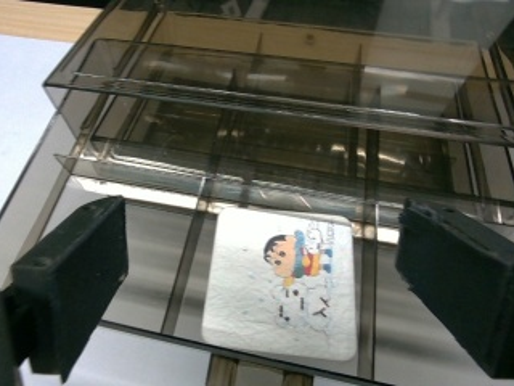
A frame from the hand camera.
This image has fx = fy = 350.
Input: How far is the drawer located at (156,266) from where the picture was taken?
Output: 21.9cm, roughly.
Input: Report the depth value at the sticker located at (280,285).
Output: Approximately 13.6cm.
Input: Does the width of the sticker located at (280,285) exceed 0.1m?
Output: No
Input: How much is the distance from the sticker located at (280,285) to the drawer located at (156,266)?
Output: My estimate is 10.6cm.
